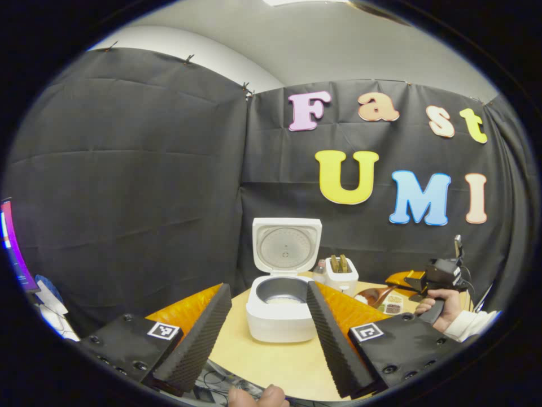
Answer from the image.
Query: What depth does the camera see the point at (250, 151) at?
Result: Approximately 51.5 inches
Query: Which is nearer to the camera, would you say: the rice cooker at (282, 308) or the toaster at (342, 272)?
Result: The rice cooker
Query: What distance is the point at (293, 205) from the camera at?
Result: Approximately 43.9 inches
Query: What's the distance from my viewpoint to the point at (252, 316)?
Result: Approximately 16.4 inches
